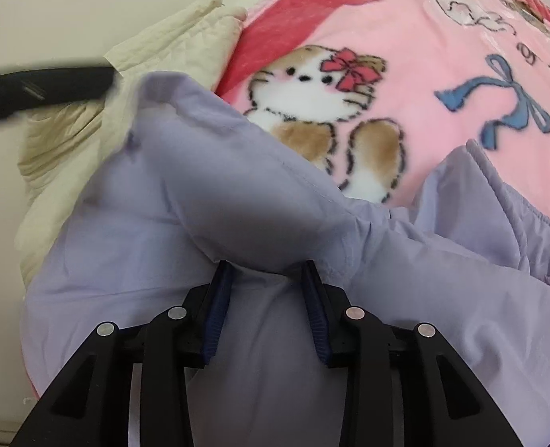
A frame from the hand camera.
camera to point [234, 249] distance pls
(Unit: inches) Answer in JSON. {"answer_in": 4.7}
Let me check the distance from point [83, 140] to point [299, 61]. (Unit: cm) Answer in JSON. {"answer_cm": 37.6}
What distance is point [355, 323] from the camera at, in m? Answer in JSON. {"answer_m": 0.072}
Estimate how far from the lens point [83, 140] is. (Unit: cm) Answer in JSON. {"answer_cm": 31.7}
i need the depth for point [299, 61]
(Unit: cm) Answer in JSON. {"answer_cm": 22.6}
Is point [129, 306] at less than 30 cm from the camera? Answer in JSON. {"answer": true}
